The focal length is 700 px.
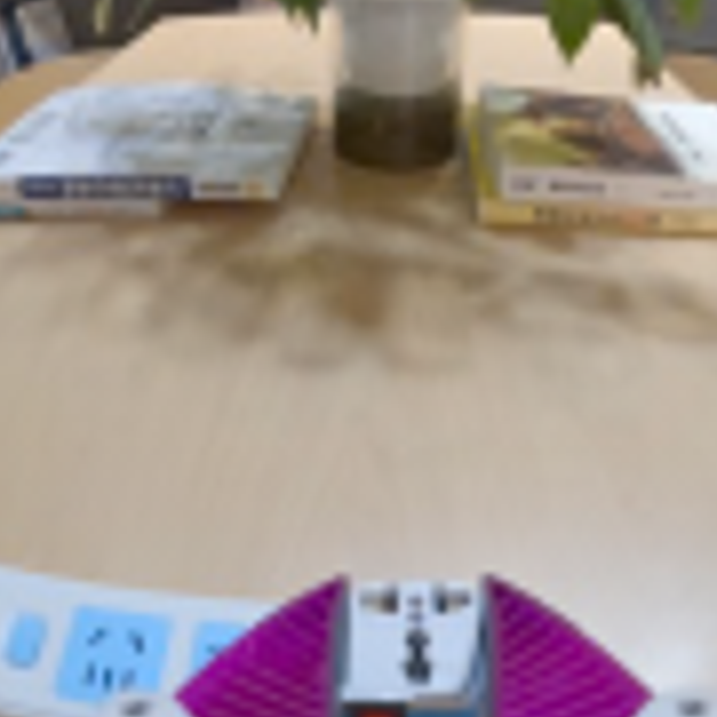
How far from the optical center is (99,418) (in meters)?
0.308

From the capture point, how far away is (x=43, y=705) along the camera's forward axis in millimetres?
172

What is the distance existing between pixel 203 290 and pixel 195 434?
0.358 ft

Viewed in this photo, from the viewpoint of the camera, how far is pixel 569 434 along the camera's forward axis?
0.967 ft

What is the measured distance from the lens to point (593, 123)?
0.465 metres

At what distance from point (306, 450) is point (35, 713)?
6.26 inches

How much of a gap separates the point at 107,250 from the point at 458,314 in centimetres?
22.4

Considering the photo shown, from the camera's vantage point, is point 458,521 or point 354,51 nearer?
point 458,521

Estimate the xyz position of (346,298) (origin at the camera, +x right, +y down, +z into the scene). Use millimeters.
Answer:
(-7, -32, 373)

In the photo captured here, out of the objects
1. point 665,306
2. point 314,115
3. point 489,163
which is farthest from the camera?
point 314,115

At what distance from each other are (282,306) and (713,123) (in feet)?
1.212

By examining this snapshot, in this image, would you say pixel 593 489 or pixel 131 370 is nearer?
pixel 593 489

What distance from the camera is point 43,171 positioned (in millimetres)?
441

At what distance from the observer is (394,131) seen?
47.4 centimetres

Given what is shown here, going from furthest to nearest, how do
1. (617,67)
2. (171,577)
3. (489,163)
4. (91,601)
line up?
1. (617,67)
2. (489,163)
3. (171,577)
4. (91,601)

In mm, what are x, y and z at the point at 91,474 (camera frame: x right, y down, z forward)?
(-115, 50, 283)

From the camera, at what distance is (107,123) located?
50.3 centimetres

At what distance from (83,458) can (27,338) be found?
104 millimetres

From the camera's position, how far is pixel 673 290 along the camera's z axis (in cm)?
37.4

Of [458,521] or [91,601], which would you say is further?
[458,521]

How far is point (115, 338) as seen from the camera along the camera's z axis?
0.354 metres

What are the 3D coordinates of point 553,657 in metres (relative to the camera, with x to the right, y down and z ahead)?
(0.034, 0.055, 0.115)

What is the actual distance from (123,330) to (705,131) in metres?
0.432
